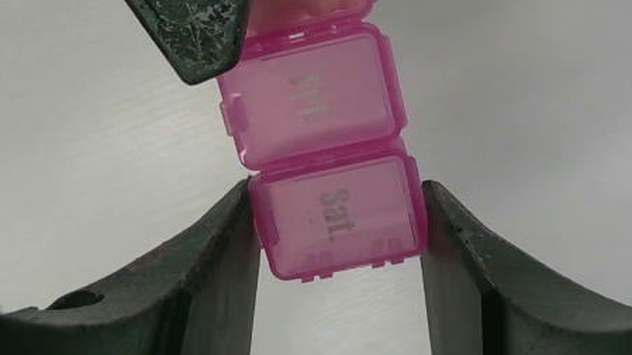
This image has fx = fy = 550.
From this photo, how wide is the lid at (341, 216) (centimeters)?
2.5 cm

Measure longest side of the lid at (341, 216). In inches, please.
1.6 in

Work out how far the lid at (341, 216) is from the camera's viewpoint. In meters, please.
0.129 m

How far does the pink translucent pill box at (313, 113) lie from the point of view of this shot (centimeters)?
12.5 cm

